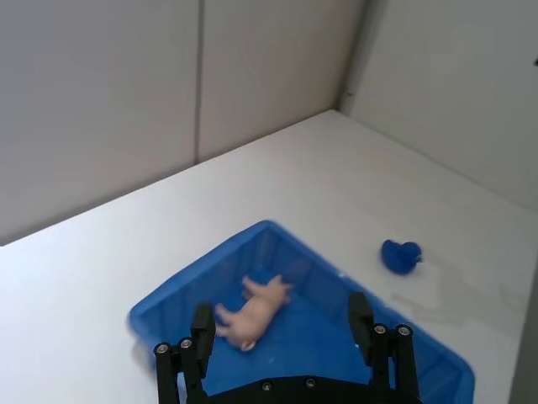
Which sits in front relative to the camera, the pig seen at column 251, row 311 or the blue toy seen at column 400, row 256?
The pig is closer to the camera.
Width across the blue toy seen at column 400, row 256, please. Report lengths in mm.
49 mm
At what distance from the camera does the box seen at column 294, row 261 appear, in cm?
About 35.7 cm.
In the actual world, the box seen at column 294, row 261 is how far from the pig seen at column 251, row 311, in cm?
Estimated: 7.1 cm.
